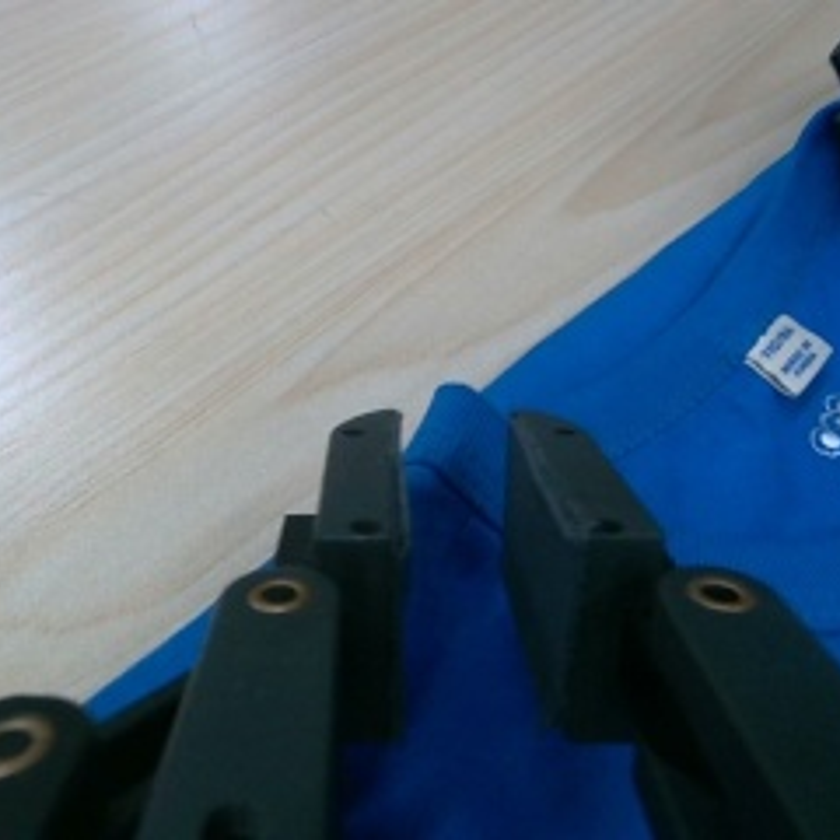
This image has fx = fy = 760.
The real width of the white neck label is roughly 0.013 m.
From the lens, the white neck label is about 0.144 m away.
